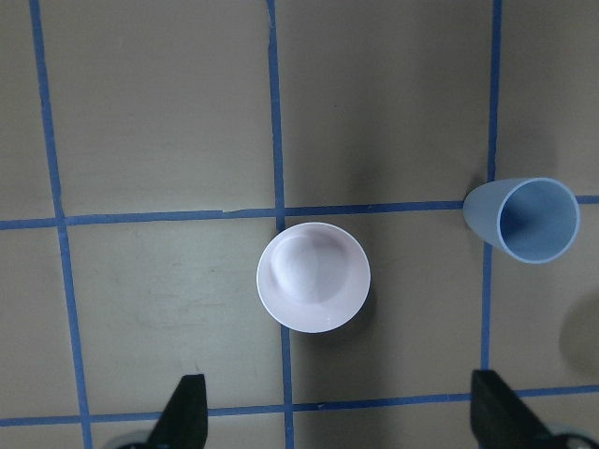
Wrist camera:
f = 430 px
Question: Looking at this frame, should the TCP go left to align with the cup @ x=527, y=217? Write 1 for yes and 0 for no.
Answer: 0

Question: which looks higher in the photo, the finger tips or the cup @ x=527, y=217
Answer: The cup @ x=527, y=217.

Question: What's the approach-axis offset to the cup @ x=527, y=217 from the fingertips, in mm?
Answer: Roughly 310 millimeters.

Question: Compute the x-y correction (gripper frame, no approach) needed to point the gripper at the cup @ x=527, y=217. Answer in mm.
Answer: 225 millimeters right, then 32 millimeters up.

